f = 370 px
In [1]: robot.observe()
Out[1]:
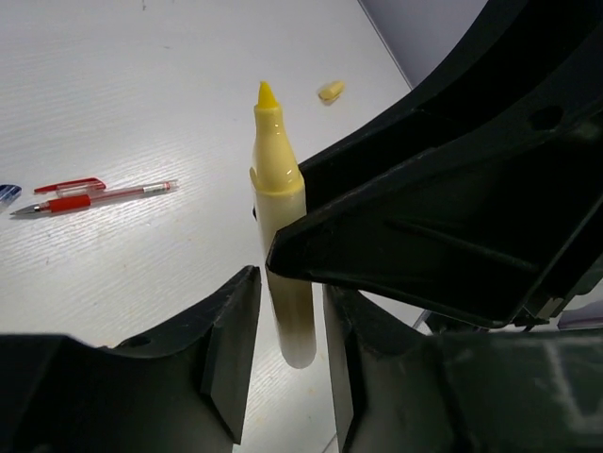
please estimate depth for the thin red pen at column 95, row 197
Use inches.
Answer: around 12.4 inches
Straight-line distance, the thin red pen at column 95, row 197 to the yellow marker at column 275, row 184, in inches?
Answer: around 10.9 inches
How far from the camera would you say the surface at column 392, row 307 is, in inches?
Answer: around 19.5 inches
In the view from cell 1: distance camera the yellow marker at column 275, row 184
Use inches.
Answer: around 3.9 inches
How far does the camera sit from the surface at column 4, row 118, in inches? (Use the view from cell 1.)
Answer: around 11.6 inches
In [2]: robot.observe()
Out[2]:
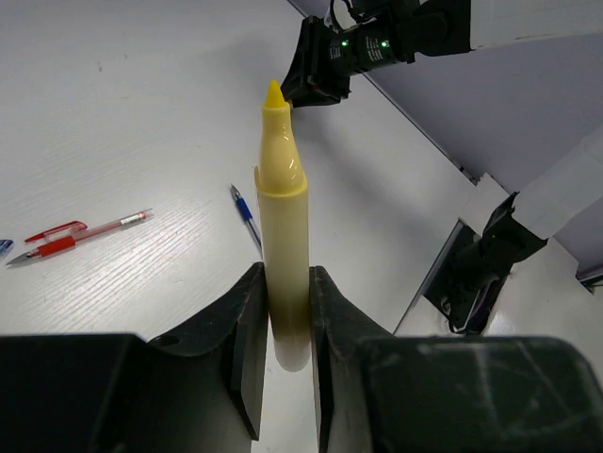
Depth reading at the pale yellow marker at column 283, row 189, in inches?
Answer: around 4.0 inches
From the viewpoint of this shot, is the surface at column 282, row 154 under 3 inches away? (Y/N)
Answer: N
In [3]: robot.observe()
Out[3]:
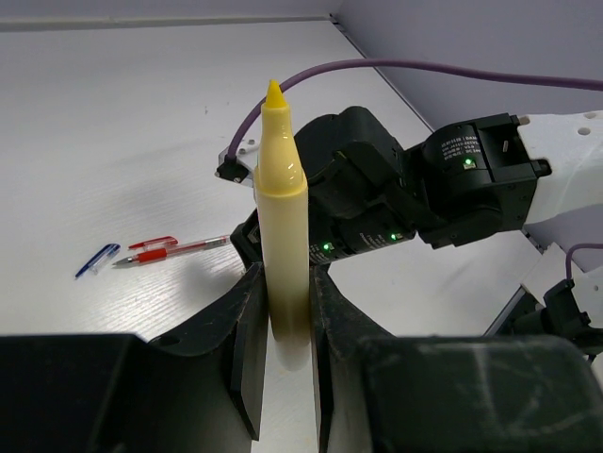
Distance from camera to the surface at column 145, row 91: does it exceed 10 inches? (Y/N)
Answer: Y
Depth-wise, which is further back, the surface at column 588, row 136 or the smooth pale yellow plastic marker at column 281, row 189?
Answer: the surface at column 588, row 136
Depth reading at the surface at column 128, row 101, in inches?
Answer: around 19.6 inches
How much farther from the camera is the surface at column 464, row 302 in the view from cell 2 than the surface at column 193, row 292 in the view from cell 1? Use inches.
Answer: 8.4 inches
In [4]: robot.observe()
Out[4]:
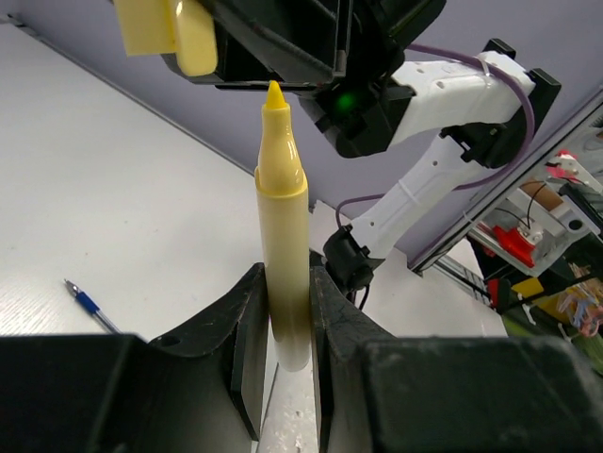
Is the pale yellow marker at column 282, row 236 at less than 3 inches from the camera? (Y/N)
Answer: N
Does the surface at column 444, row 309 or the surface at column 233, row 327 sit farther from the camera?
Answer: the surface at column 444, row 309
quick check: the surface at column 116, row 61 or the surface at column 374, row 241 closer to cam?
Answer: the surface at column 374, row 241
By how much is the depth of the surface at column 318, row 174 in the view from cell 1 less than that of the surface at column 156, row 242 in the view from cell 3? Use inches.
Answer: 11.2 inches
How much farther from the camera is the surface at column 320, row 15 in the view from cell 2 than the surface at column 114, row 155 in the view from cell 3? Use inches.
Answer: 13.5 inches
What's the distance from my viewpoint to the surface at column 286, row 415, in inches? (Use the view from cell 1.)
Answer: around 14.1 inches
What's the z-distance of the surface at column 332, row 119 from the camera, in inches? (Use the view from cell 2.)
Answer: around 24.9 inches
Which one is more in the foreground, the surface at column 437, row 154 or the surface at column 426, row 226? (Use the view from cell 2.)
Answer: the surface at column 426, row 226
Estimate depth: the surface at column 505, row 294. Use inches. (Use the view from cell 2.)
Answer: around 24.3 inches
